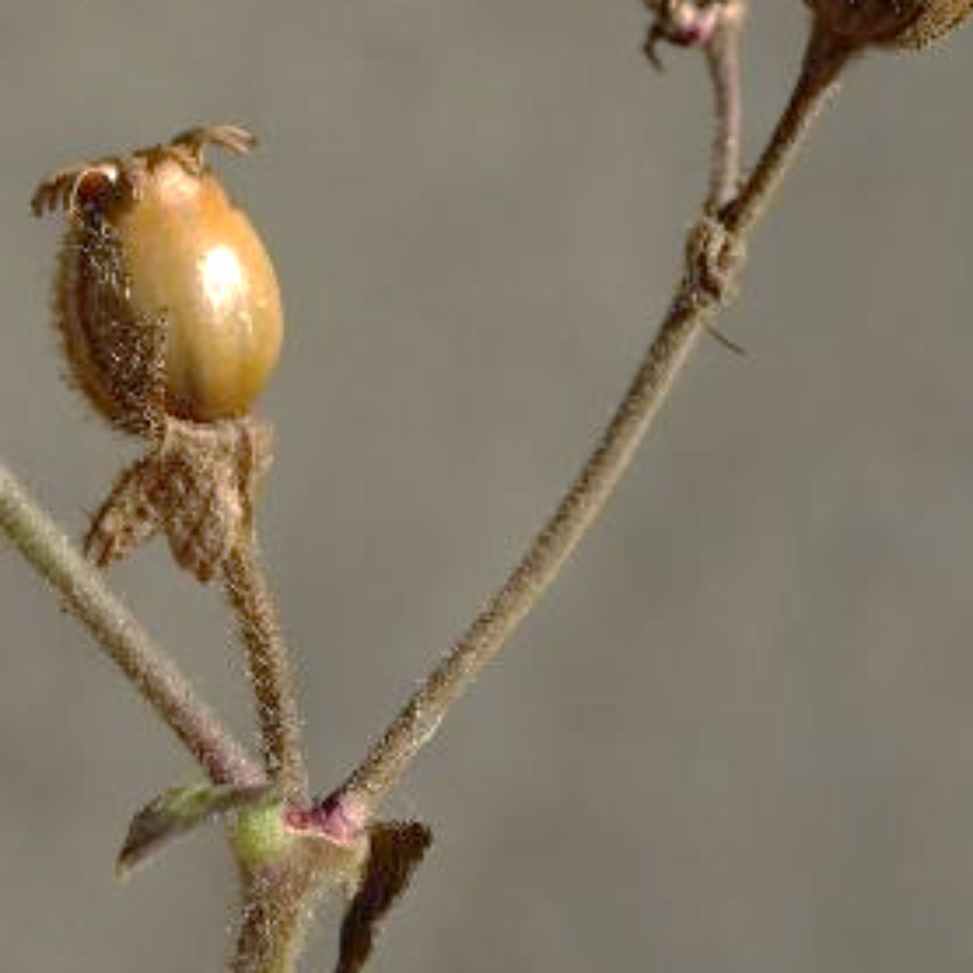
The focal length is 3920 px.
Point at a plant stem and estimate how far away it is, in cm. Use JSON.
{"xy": [614, 439], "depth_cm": 16.4}
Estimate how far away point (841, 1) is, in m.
0.17
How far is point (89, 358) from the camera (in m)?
0.16
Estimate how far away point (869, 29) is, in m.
0.17
